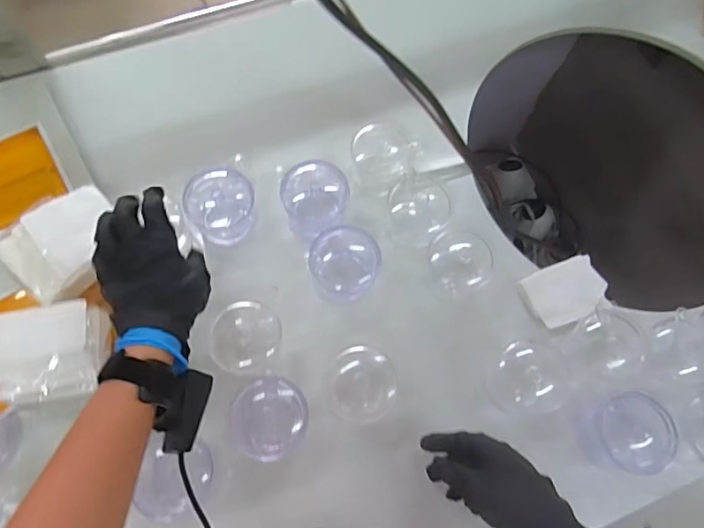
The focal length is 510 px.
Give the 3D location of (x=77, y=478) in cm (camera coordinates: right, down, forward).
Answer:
(-17.8, 13.9, 33.1)

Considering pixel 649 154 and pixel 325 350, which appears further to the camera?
pixel 649 154

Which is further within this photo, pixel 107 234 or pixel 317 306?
pixel 317 306

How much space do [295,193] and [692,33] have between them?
0.711 m

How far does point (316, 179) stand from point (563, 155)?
904 millimetres

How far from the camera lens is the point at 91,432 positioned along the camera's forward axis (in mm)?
355

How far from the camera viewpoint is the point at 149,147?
0.698 meters

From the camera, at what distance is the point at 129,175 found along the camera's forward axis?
652 millimetres

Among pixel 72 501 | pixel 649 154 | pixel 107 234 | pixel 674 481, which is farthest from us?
pixel 649 154

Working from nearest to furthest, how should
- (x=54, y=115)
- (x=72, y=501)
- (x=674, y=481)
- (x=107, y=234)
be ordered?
(x=72, y=501)
(x=107, y=234)
(x=674, y=481)
(x=54, y=115)

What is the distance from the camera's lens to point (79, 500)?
0.325 m

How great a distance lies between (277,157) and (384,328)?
271mm

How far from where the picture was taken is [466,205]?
2.227 feet

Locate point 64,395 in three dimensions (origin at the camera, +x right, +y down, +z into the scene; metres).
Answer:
(-0.290, 0.132, 0.515)

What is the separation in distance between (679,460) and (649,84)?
764 mm

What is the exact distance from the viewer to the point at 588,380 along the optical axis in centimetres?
58.2

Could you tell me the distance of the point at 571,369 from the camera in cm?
57.9

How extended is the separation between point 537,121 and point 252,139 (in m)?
0.906

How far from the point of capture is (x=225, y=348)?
0.592 meters

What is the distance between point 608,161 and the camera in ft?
3.963

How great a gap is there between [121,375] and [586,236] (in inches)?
48.43

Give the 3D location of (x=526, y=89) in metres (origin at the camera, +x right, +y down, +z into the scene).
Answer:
(0.440, -0.442, 1.307)

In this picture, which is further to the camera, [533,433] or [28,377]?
[533,433]
